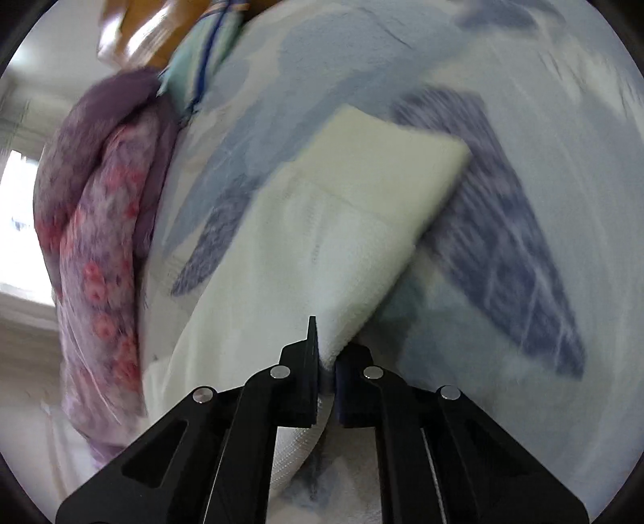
(1) Which is nearer to us in this shot, the spot at pixel (408, 117) or the spot at pixel (347, 344)? Tell me briefly.
Solution: It's the spot at pixel (347, 344).
(2) So how far away from us is the blue leaf-patterned bedsheet at (523, 250) in this picture? Tell me briefly.
Solution: 3.8 inches, roughly.
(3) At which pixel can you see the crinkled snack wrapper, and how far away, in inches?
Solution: I'd need a view that shows the crinkled snack wrapper, and this one doesn't.
(4) I want the one farther from the camera, the spot at pixel (148, 215) or the spot at pixel (294, 93). Tell me briefly.
Solution: The spot at pixel (148, 215) is more distant.
